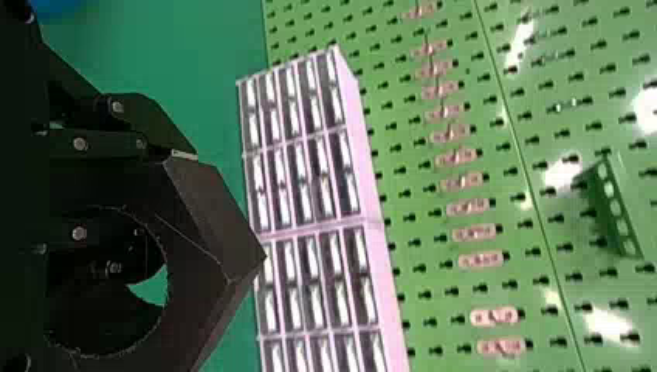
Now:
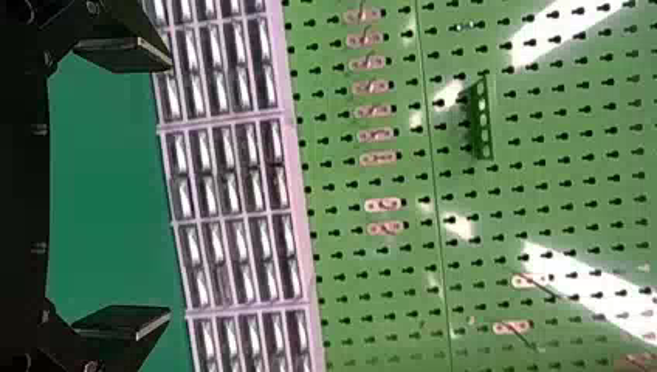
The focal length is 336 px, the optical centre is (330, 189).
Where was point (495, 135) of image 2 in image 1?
[637, 225]
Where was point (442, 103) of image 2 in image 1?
[553, 191]
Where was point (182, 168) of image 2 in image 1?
[268, 279]
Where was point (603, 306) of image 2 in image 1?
out of view
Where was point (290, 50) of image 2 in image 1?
[374, 153]
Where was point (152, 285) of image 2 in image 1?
out of view
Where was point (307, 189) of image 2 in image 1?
[400, 297]
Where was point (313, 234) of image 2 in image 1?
[411, 351]
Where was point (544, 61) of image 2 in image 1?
out of view
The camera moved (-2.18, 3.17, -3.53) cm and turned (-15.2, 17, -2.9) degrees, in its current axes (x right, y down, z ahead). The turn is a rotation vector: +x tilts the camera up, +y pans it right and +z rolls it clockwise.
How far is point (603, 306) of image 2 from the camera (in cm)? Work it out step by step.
Same point in image 1: out of view, so can't triangulate
Depth by eye ≈ 70.8 cm
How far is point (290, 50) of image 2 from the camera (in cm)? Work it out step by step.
Same point in image 1: (374, 153)
Lens distortion: small
Corrected for the turn = (374, 153) rotated by (15.2, -17, 2.9) degrees = (277, 57)
Parallax in x = 277 - 290 = -13 px
Pixels from centre = 277 - 330 = -53 px
Depth = (focal length × move right - pixels from centre × move ahead) / parallax = (336 × (-2.18) - (-53) × (-3.53)) / (-13) = (-732.48 - 187.09) / (-13) = -919.57 / (-13) = 70.7 cm
